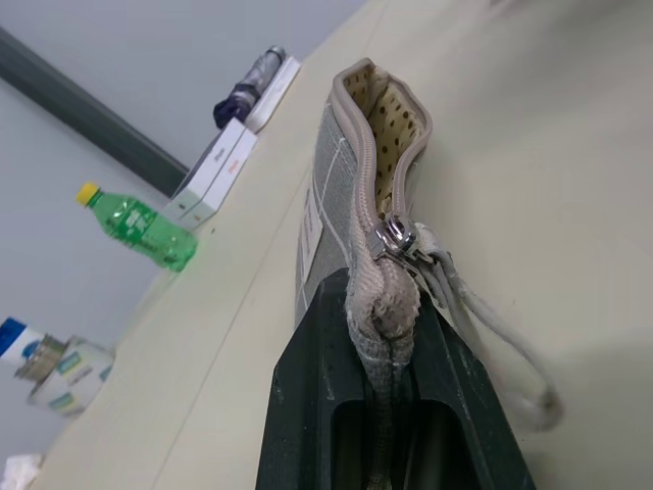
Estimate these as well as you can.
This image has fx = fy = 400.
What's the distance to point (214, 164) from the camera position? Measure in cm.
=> 59.5 cm
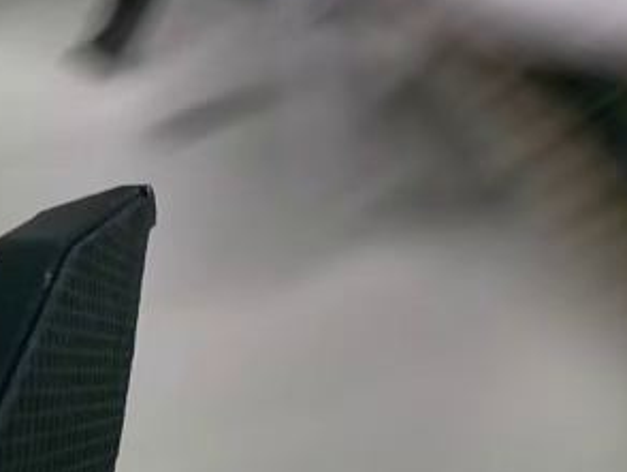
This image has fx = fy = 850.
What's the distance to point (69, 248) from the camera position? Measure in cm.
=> 7.5 cm
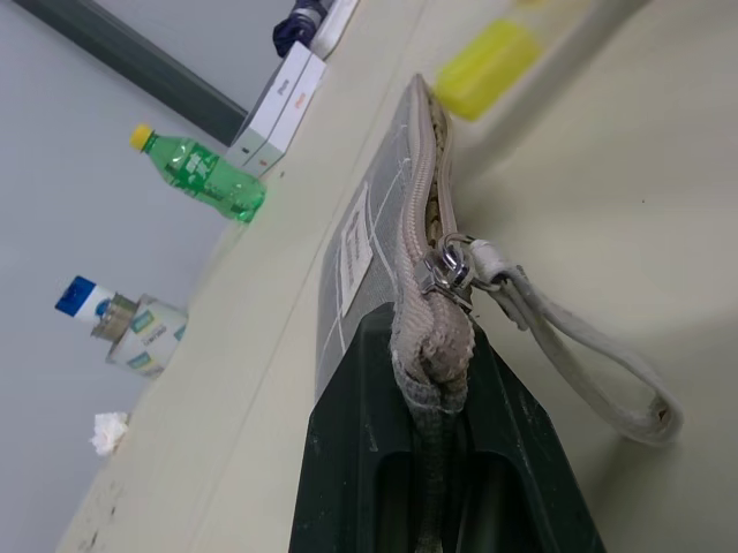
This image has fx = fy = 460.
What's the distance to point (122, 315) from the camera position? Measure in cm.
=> 52.1 cm
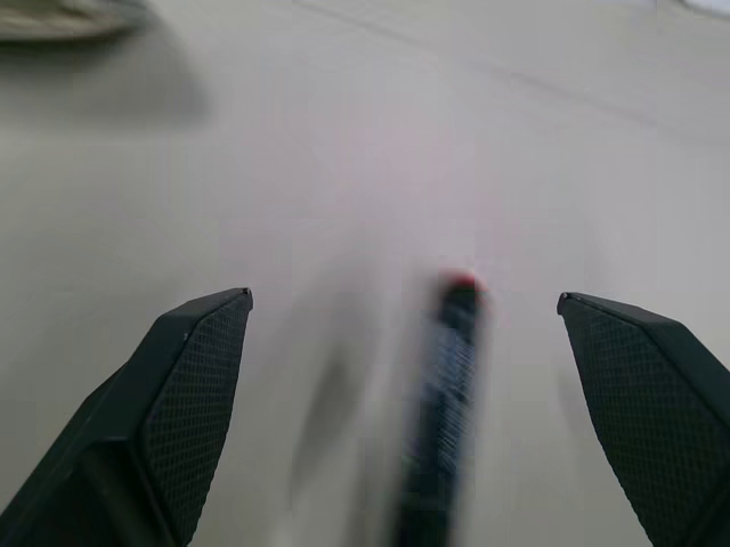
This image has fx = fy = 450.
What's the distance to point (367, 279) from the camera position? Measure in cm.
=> 15.3 cm
